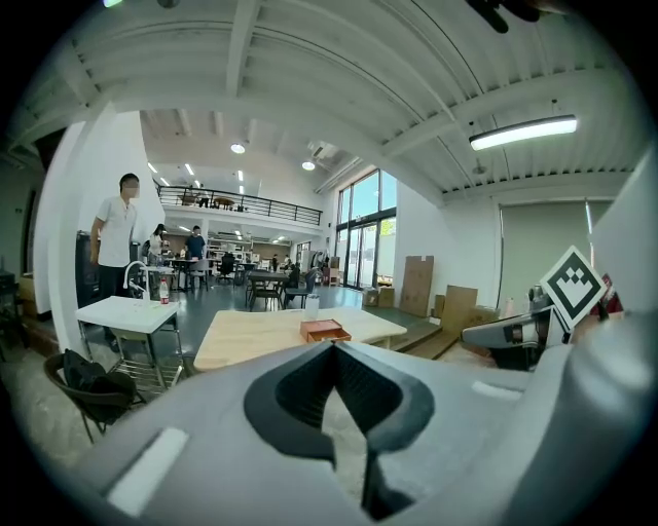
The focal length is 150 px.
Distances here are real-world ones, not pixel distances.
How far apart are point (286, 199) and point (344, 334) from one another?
23.040 feet

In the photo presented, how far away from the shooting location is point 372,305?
3543mm

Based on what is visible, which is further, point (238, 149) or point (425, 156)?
point (238, 149)

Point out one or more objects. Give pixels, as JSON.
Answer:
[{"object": "strip lamp", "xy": [524, 133]}]

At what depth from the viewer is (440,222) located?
9.240 feet

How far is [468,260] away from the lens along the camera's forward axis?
7.692ft

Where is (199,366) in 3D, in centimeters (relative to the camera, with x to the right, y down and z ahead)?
(-55.3, 43.4, 47.0)

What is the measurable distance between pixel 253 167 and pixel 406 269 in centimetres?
717.5

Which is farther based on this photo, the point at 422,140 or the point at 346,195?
the point at 346,195

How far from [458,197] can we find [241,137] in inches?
311.25

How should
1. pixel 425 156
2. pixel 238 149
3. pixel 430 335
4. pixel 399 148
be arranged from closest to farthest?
pixel 399 148 < pixel 425 156 < pixel 430 335 < pixel 238 149

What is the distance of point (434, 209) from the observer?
2919mm

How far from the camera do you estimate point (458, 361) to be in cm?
158.5

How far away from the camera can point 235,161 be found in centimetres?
537.4

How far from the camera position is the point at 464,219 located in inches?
93.97

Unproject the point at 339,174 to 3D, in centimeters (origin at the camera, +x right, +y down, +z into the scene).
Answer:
(37.4, -358.1, 563.4)

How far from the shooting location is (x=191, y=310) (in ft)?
6.39

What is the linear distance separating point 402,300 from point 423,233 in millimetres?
1577
